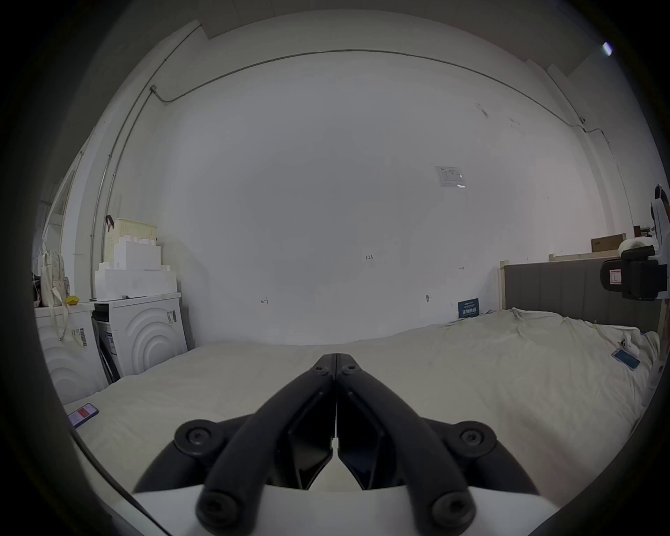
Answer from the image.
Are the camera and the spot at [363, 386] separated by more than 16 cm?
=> no
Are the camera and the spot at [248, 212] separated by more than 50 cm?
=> yes
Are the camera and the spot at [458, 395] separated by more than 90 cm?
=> no
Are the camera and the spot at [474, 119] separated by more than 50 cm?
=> yes
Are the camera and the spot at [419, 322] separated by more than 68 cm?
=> yes
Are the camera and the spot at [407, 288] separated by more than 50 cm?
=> yes
